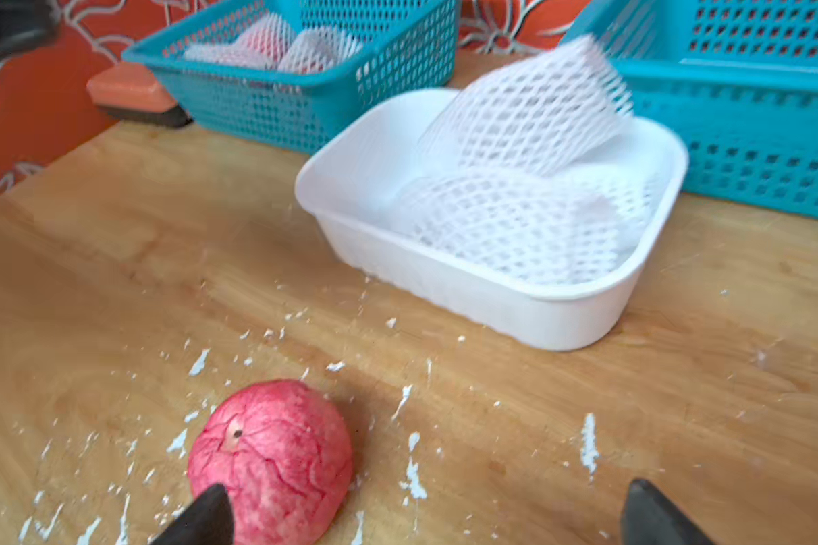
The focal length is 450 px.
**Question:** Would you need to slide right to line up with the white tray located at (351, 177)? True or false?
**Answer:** False.

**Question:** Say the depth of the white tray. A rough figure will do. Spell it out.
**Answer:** Thirty-nine centimetres.

